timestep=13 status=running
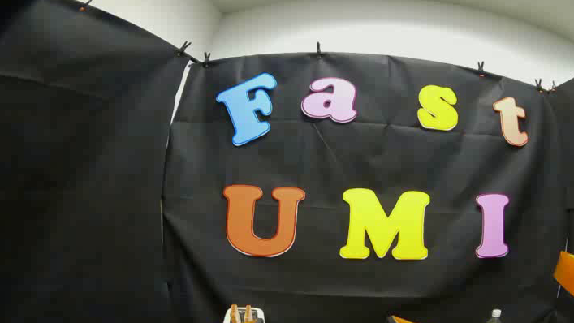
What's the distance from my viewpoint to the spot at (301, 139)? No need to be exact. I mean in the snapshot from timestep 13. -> approximately 0.99 meters
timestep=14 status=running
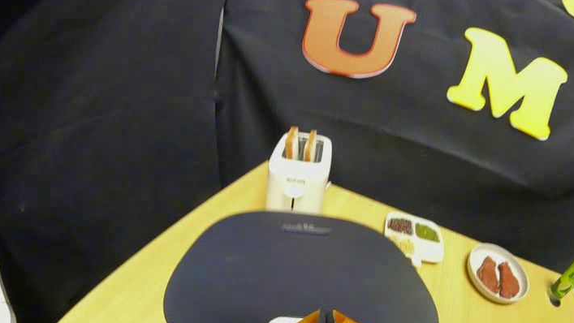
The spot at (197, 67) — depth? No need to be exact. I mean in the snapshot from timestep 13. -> approximately 1.19 meters
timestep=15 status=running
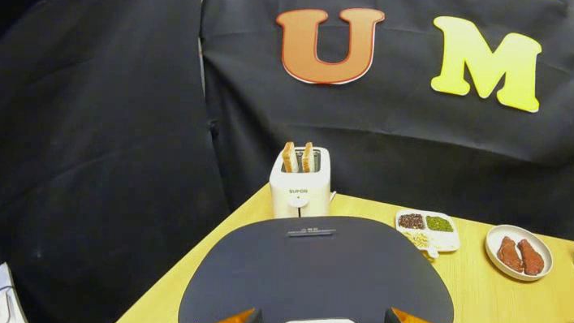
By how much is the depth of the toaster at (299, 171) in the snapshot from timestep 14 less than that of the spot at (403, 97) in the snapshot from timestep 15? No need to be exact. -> 0.19 meters
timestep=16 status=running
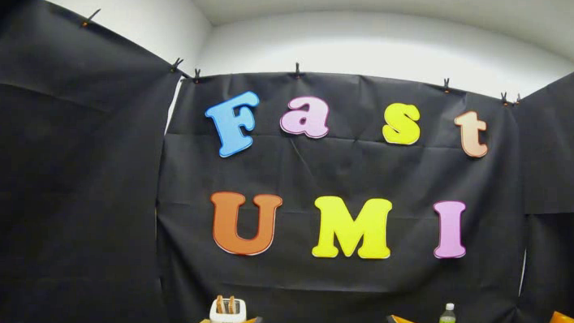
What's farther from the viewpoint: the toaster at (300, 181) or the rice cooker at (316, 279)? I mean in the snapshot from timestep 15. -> the toaster
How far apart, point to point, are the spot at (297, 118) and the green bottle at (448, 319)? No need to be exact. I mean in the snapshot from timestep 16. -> approximately 1.10 meters
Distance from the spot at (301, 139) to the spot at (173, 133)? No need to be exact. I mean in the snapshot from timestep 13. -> approximately 0.58 meters
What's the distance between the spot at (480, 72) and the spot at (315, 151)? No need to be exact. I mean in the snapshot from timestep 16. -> approximately 1.24 meters
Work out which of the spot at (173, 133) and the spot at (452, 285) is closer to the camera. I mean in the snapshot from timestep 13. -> the spot at (452, 285)
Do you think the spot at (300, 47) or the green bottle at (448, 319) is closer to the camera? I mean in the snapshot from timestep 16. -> the green bottle at (448, 319)
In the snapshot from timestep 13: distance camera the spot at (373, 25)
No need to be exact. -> approximately 1.23 meters
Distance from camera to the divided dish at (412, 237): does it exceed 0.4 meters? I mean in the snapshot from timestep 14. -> yes
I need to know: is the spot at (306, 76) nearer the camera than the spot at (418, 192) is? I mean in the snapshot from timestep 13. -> no
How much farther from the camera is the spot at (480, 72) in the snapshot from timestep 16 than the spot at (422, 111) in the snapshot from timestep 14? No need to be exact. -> 0.61 meters
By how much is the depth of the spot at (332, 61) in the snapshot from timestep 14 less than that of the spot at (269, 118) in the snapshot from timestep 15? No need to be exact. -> 0.13 meters
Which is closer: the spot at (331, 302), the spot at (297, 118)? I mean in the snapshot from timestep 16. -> the spot at (331, 302)
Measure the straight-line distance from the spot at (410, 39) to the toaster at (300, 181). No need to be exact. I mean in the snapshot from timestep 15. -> approximately 0.54 meters
